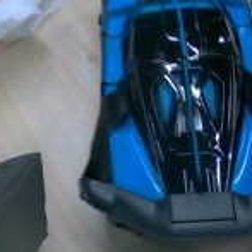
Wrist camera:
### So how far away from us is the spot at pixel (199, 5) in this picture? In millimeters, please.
153 mm

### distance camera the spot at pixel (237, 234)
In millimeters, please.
93 mm

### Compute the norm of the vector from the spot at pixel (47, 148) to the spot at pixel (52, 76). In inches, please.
1.6 in

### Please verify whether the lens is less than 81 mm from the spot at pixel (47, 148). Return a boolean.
False

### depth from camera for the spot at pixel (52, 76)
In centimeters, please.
18.0 cm

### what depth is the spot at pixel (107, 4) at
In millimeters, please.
172 mm

